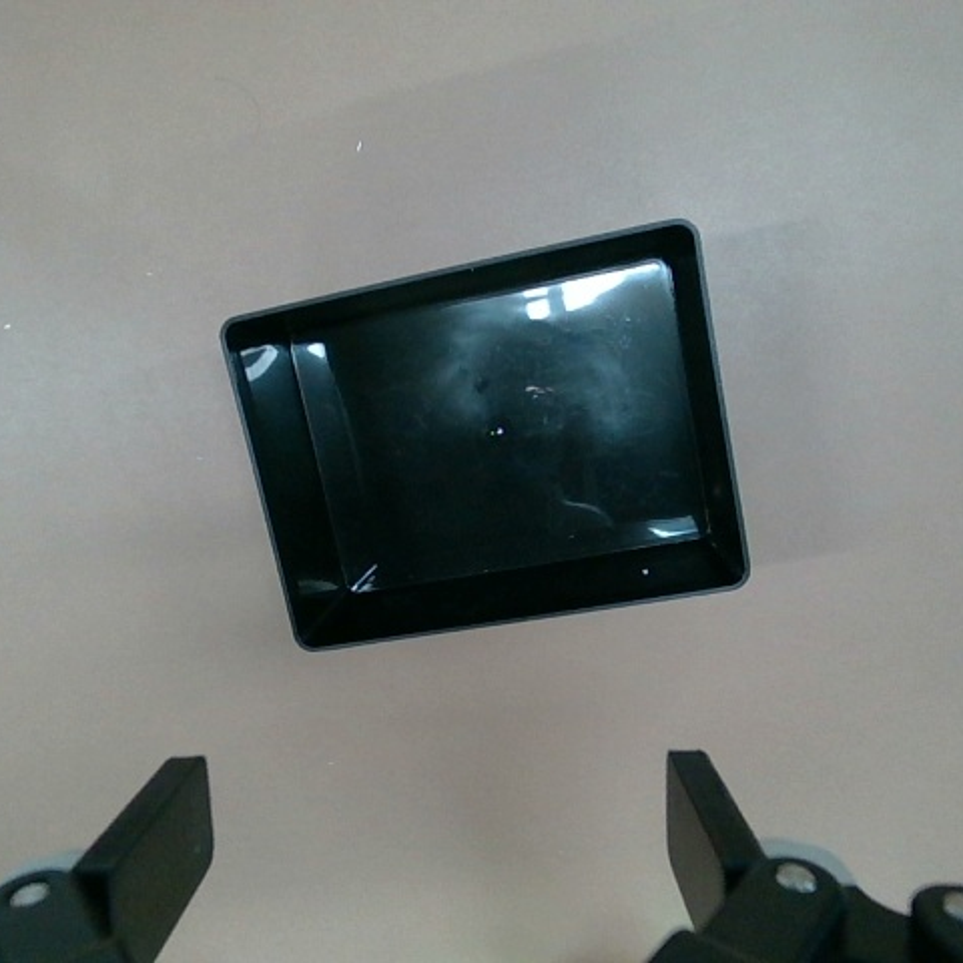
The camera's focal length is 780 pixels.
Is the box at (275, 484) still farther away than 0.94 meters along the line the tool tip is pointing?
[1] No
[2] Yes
1
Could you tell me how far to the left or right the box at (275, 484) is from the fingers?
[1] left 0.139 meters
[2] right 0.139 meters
1
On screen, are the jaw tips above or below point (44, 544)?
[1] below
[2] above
1
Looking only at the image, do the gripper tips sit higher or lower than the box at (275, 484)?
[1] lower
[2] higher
1
